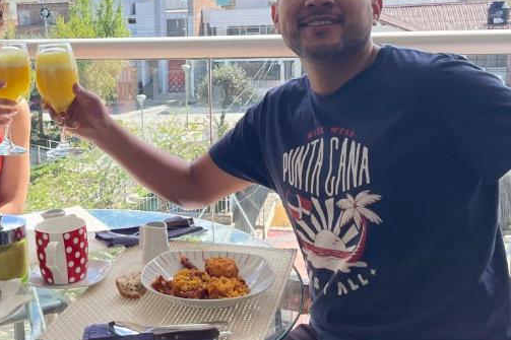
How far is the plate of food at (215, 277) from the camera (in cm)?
120.8
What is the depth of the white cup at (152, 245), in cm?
134.2
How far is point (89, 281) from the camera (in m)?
1.284
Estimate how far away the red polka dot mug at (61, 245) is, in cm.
123.8
